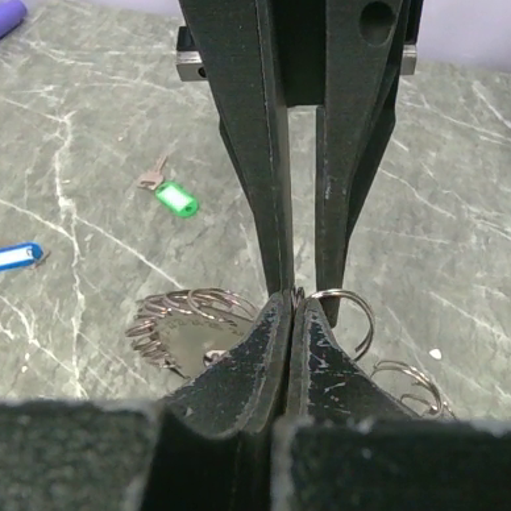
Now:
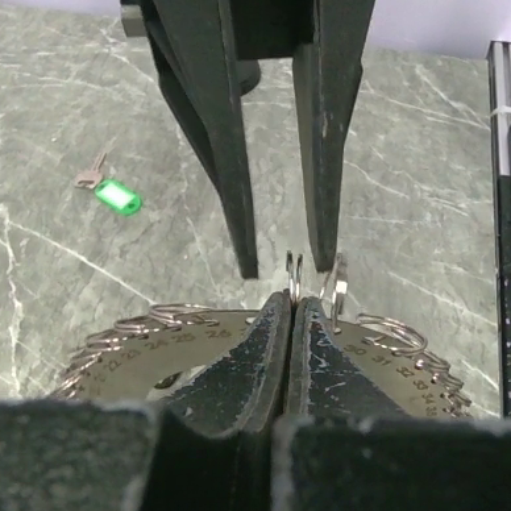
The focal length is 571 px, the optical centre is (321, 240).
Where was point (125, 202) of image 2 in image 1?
[183, 204]
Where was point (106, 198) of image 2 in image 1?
[165, 199]
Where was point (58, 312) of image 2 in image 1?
[116, 307]
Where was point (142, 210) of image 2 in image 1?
[199, 213]
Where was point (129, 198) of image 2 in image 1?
[187, 201]
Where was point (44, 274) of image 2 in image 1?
[105, 269]
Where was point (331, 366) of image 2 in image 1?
on the gripper
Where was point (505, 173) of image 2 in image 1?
out of view
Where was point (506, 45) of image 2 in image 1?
out of view
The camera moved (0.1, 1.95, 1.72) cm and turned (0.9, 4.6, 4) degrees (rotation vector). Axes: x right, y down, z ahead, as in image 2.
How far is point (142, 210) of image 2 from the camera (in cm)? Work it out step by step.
Same point in image 1: (199, 213)
Lens distortion: small
Without the rotation = (199, 213) rotated by (-0.9, -4.6, -4) degrees = (149, 232)
Parallax in y = 232 - 210 = 22 px
Pixels from centre = 232 - 240 = -8 px
Depth = (focal length * move down - pixels from centre * move ahead) / parallax = (571 * 1.95 - (-8) * 1.72) / 22 = (1113.45 - (-13.76)) / 22 = 1127.21 / 22 = 51.2 cm
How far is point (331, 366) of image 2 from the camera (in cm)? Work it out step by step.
Same point in image 1: it moves with the camera, so can't triangulate
Estimated depth ≈ 9.5 cm
